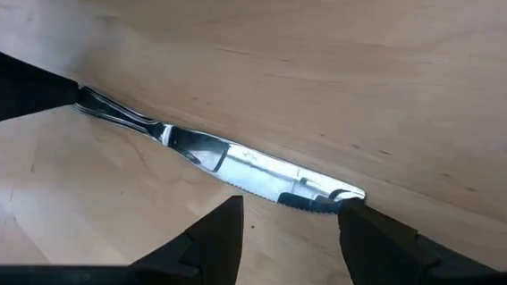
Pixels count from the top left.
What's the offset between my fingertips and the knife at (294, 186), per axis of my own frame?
Right by 0.1 cm, up by 0.3 cm and forward by 0.8 cm
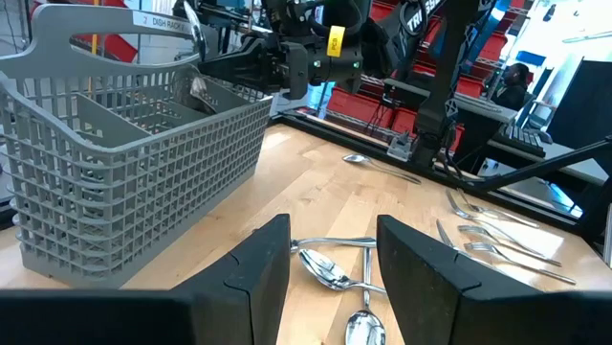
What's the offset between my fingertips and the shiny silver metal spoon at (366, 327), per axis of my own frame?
Right by 4.2 cm, down by 16.9 cm and forward by 12.0 cm
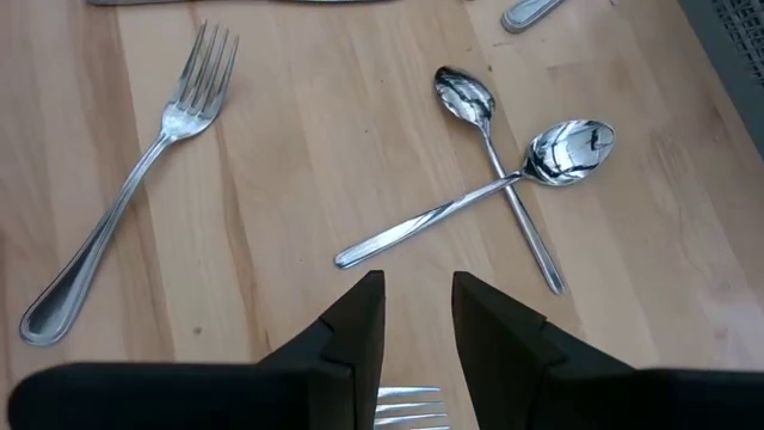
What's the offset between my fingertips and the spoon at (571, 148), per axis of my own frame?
Right by 11.7 cm, up by 0.7 cm and forward by 16.6 cm
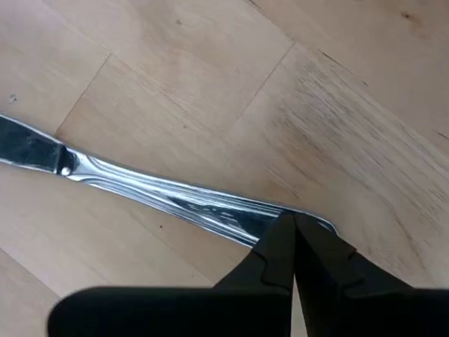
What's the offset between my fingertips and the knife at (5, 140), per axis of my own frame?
Left by 11.3 cm, up by 2.5 cm and forward by 1.8 cm
